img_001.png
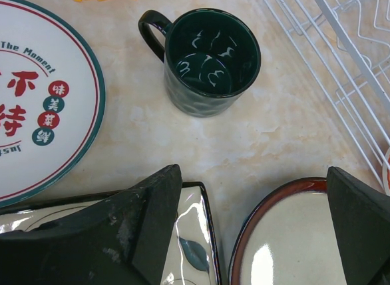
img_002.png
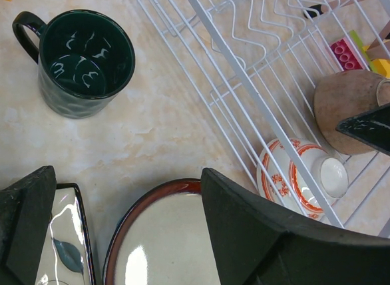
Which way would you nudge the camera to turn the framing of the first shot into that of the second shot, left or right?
right

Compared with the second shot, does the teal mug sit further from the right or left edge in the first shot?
left

